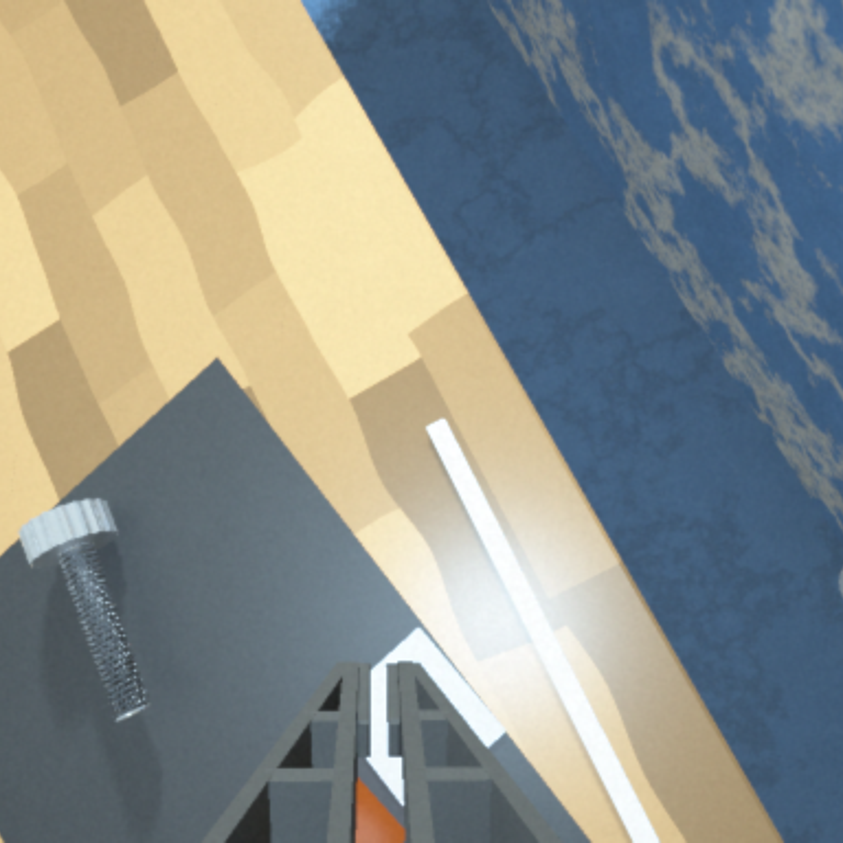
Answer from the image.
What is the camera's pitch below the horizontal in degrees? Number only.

76

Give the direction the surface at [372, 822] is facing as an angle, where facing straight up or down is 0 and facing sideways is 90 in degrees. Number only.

90

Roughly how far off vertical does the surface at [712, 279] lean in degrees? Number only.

0

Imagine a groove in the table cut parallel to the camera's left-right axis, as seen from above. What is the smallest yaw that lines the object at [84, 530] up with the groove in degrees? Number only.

64

